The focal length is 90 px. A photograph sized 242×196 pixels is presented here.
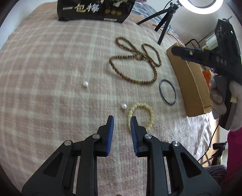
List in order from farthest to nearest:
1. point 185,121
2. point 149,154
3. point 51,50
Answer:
point 185,121
point 51,50
point 149,154

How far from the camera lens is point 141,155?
0.063 meters

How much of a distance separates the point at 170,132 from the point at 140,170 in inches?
4.37

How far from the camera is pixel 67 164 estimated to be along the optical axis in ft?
0.143

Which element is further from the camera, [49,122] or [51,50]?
[51,50]

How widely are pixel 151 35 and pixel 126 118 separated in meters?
0.346

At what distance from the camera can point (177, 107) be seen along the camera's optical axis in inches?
8.82

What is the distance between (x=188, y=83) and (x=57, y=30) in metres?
0.399

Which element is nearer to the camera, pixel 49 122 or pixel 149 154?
pixel 149 154

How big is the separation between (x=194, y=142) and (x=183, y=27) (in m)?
2.160

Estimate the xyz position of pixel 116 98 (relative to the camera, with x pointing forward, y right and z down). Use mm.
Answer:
(164, -9, 6)

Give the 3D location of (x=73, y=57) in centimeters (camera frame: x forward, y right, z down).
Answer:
(15.4, -9.3, -7.3)

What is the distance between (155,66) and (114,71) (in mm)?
131

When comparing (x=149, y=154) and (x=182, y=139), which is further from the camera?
(x=182, y=139)

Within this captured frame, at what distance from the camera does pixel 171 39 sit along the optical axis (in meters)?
0.415

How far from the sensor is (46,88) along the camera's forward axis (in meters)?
0.118

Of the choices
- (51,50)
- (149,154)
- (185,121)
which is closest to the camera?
(149,154)

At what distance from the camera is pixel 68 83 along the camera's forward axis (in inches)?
5.42

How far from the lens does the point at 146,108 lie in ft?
0.592

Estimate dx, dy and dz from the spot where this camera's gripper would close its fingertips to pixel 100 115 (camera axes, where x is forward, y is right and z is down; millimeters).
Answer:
(13, -33, -1)

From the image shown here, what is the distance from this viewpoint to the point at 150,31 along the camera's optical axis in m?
0.335

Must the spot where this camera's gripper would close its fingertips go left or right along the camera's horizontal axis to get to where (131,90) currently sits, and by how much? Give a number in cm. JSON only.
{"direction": "right", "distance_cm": 2.0}

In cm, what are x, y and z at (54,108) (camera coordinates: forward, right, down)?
(11.7, -10.4, 2.1)

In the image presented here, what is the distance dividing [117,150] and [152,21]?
25.34 inches

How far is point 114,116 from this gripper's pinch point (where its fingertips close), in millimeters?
25

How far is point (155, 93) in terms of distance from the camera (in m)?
0.205

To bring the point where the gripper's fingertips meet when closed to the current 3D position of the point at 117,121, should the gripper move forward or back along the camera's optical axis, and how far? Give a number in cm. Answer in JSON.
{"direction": "forward", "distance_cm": 2.1}
